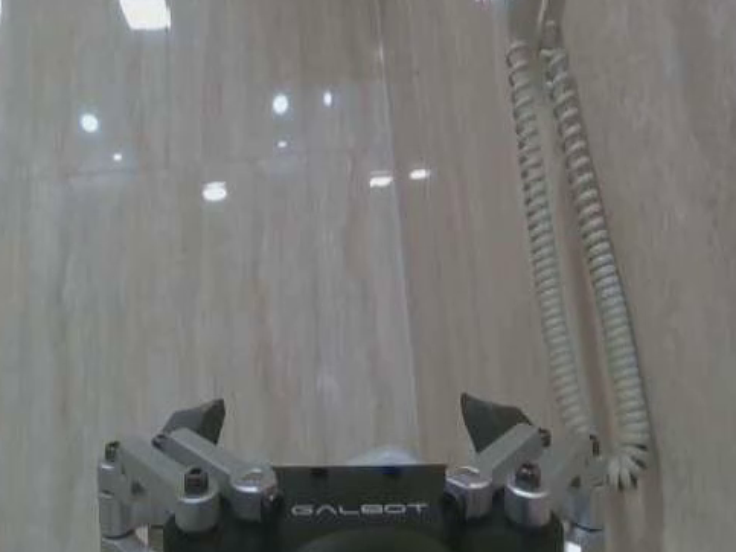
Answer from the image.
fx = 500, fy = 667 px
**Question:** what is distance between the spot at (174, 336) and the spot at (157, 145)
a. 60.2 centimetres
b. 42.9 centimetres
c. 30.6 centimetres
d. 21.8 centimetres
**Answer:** d.

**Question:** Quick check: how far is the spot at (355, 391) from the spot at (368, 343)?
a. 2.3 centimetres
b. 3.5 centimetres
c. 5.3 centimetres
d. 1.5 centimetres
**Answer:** c.

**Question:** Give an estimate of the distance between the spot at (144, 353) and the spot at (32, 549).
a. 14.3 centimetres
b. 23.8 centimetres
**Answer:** b.

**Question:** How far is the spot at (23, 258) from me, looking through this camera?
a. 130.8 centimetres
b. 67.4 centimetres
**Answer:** b.

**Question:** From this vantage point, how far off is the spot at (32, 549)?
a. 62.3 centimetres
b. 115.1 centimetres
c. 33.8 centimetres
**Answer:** a.

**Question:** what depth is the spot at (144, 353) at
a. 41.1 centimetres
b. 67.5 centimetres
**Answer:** b.

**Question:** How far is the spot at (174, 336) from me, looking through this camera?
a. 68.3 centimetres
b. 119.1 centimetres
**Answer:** a.

